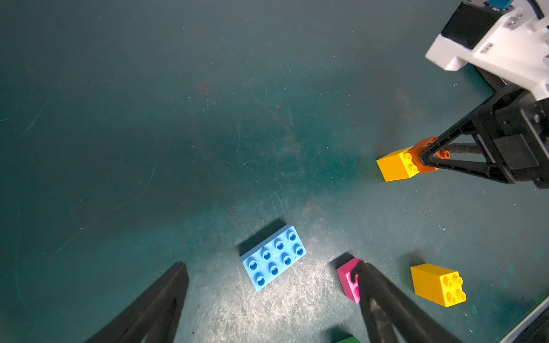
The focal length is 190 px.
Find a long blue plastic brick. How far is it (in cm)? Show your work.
Pixel: (279, 251)
Endpoints: (248, 274), (300, 238)
Span in the image = sqrt((300 - 248)^2 + (274 - 238)^2) = 63 px
Actual span: about 6.1 cm
Distance from the camera = focal length * actual span / span in the image = 190 * 6.1 / 63 = 18.4 cm
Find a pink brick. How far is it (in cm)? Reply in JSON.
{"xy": [349, 286], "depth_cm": 21.3}
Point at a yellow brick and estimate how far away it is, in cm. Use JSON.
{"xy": [437, 281], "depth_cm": 22.7}
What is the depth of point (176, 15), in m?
0.23
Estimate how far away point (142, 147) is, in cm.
19.7
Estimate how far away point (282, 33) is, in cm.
27.2
